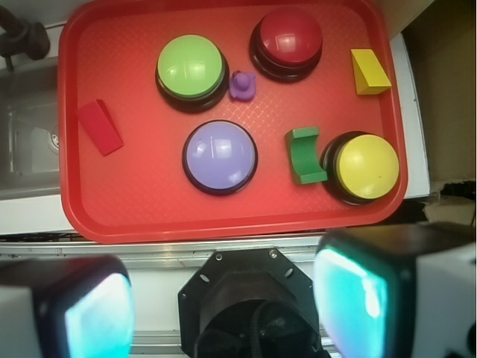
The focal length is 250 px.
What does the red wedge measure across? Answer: 3.5 centimeters
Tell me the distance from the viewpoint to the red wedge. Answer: 29.9 centimeters
